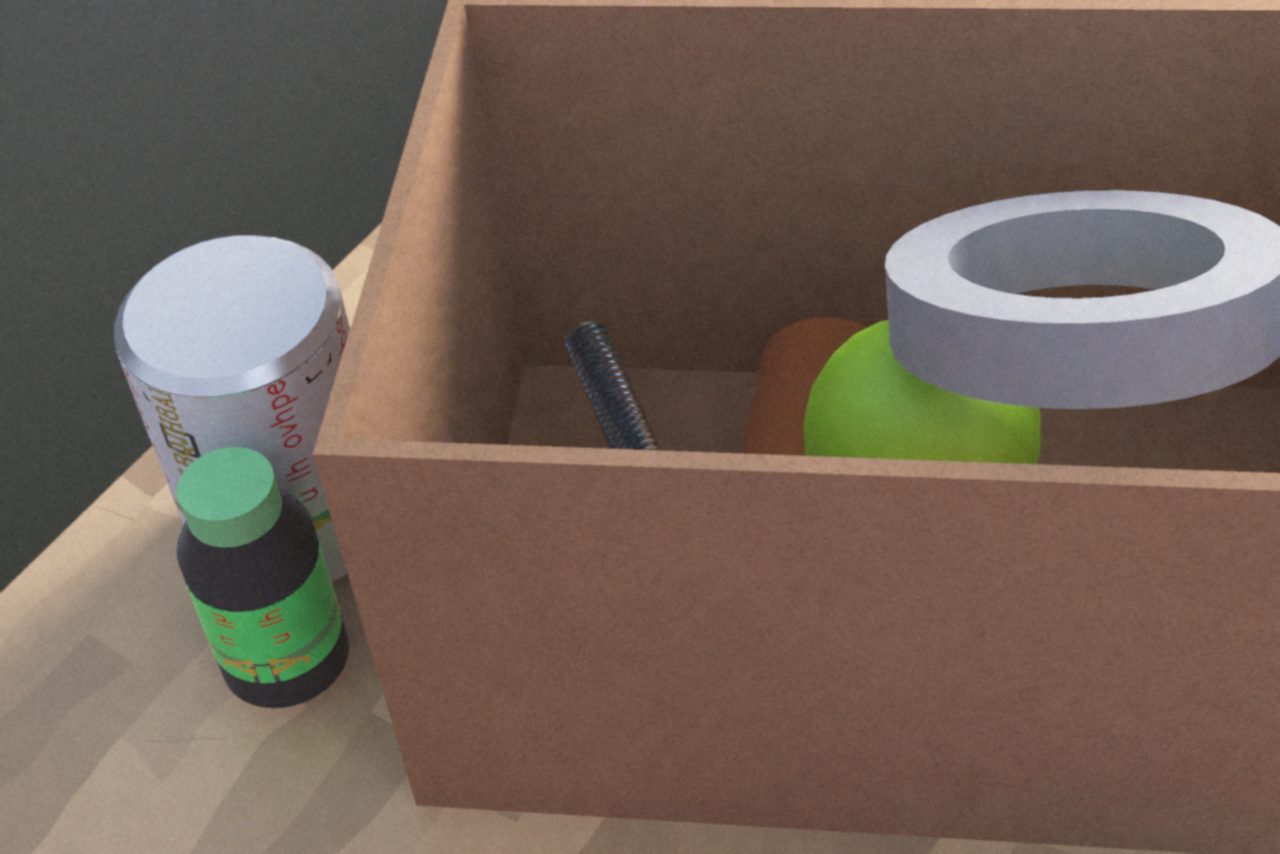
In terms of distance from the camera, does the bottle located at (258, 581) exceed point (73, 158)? No.
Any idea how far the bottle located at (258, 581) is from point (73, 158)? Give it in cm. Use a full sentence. The estimated distance from point (73, 158) to the bottle located at (258, 581) is 56.0 centimeters.
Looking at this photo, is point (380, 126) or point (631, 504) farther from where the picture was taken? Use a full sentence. For point (380, 126) versus point (631, 504), the deeper object is point (380, 126).
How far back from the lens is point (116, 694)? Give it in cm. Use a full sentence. Point (116, 694) sits 66.5 centimeters from the camera.
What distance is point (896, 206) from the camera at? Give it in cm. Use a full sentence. The distance from the camera to point (896, 206) is 67.2 centimeters.
